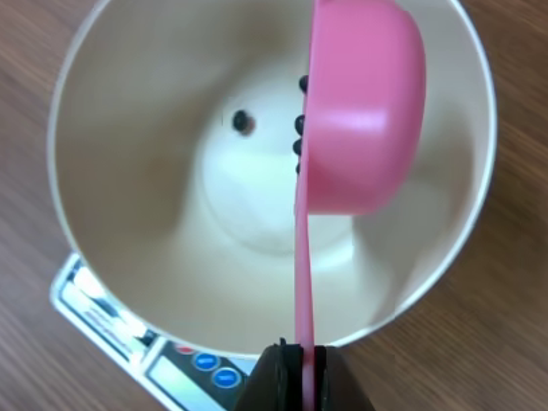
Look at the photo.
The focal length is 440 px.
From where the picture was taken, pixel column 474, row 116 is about 0.151 m away.
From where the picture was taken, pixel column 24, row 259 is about 0.293 m away.
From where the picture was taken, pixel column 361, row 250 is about 0.206 m away.
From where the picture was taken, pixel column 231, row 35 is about 0.220 m away.
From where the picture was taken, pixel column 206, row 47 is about 0.220 m away.
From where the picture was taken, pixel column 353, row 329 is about 0.149 m away.
